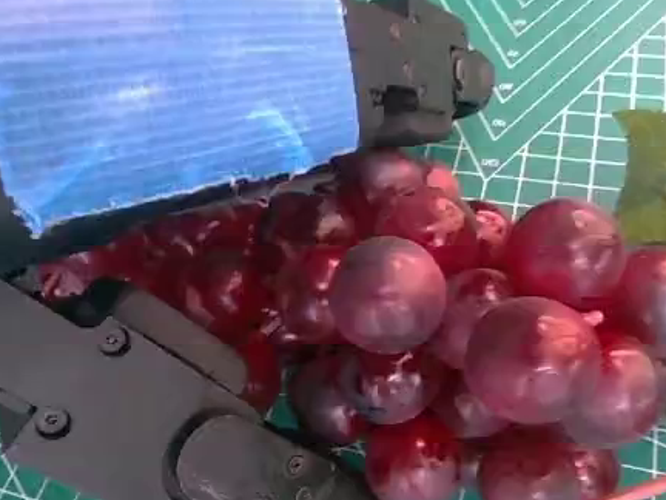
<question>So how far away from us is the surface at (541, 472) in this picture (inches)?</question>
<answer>3.9 in</answer>
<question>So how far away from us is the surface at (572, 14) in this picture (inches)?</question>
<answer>8.8 in</answer>
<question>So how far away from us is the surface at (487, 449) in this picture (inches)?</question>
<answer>4.2 in</answer>
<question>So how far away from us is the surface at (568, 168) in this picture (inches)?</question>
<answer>7.1 in</answer>
